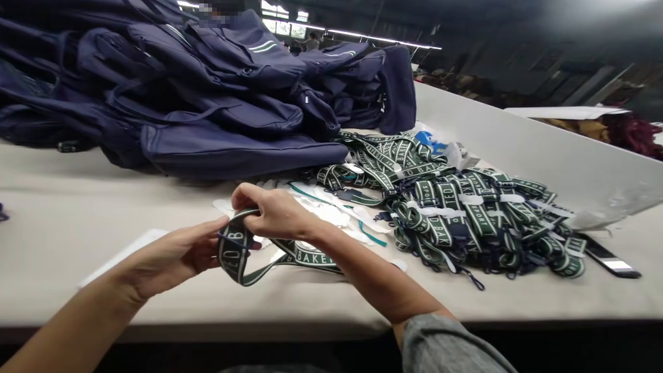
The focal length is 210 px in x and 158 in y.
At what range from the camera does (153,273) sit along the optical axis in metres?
0.21

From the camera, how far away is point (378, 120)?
1182 mm

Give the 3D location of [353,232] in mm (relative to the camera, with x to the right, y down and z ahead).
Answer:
(53, 153, 554)

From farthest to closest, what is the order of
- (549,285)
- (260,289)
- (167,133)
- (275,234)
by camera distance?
(549,285), (167,133), (260,289), (275,234)

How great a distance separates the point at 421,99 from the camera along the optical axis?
52.36 inches

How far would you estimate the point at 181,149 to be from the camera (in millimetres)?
425

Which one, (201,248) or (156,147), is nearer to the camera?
(201,248)

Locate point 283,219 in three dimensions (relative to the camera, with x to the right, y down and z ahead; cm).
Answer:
(-5.9, 5.3, 25.7)

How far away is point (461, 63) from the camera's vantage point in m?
7.08

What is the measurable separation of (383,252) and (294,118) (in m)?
0.59

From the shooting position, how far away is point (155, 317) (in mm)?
338

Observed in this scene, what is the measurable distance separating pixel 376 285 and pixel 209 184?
54.2 centimetres

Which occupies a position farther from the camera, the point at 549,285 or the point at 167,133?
the point at 549,285

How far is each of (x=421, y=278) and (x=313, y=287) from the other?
0.786 feet

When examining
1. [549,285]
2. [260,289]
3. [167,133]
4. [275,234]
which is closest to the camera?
[275,234]

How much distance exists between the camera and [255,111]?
61.9cm

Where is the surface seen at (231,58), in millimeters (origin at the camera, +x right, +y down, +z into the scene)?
(-286, -485, 571)

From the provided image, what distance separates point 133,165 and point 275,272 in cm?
56.8

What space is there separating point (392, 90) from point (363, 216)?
89.4 cm

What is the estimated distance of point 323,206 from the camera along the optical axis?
23.31 inches

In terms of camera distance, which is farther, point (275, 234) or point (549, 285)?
point (549, 285)

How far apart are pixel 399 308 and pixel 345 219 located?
0.31 meters

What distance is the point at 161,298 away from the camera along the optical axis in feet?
1.21
